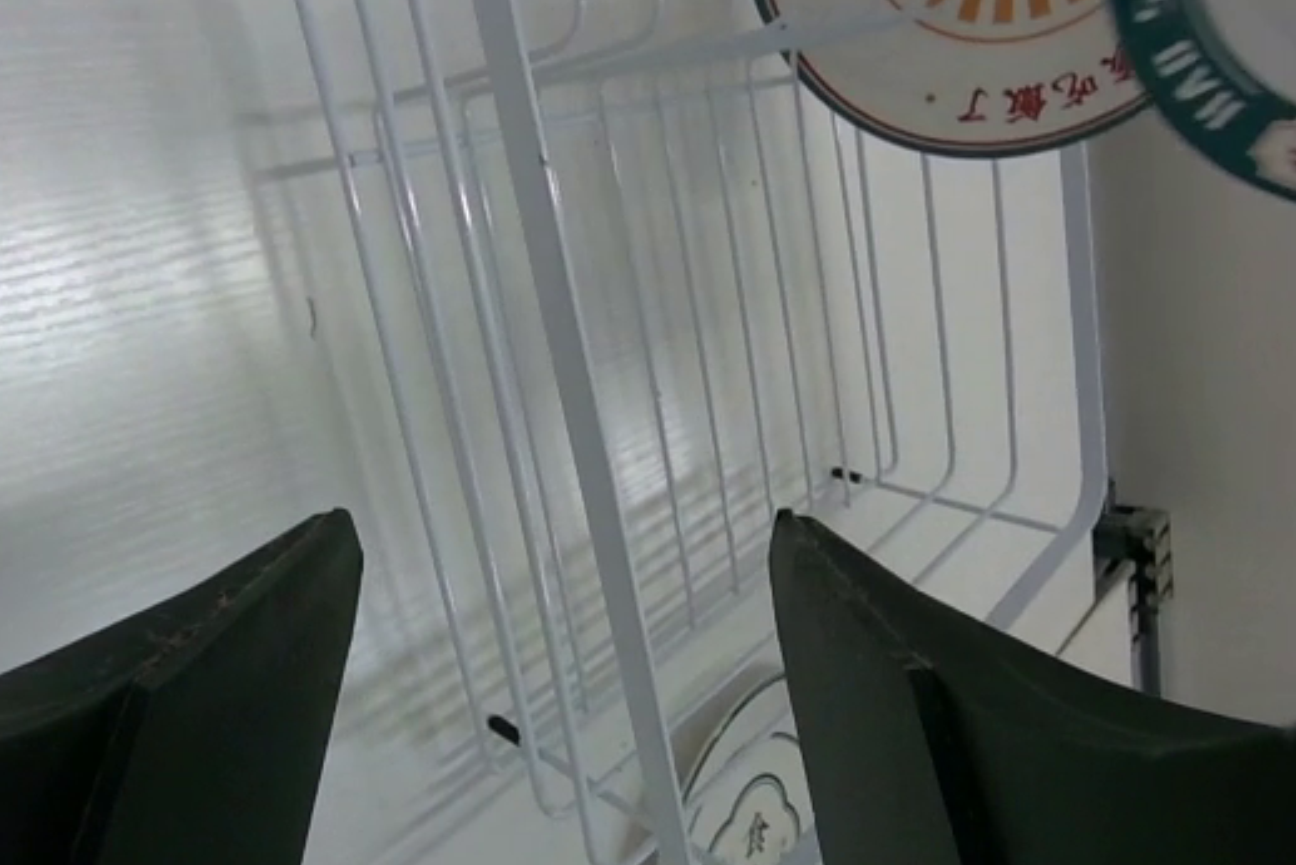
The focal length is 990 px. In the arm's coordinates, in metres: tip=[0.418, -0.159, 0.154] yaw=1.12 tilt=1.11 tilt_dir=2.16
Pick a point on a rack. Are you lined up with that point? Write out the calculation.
Rack: pixel (675, 309)
Going straight down, the gripper lands at: (174, 493)
Error right in the image ≈ 0.200 m
Error up in the image ≈ 0.062 m
Image right, in the arm's axes = (cos(yaw), sin(yaw)) = (cos(1.12), sin(1.12)) = (0.436, 0.900)
Image up, in the arm's axes = (-sin(yaw), cos(yaw)) = (-0.900, 0.436)
Move = error right · image right + error up · image up = 0.200 · (0.436, 0.900) + 0.062 · (-0.900, 0.436) = (0.031, 0.207) m
Target = tip + move = (0.418, -0.159) + (0.031, 0.207) = (0.449, 0.048) m
Length of the move = √(0.031² + 0.207²) = 0.209 m
Lined up (within 0.02 m)? 0.209 ≥ 0.02, so no
